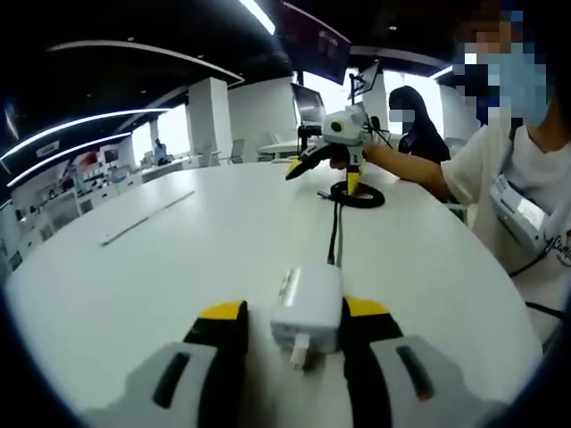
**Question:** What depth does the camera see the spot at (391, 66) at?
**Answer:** around 308.5 centimetres

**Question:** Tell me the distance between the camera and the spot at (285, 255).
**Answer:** around 18.6 centimetres

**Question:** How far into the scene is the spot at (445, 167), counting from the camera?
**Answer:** around 33.1 centimetres

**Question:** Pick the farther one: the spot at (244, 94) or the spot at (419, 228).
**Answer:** the spot at (244, 94)

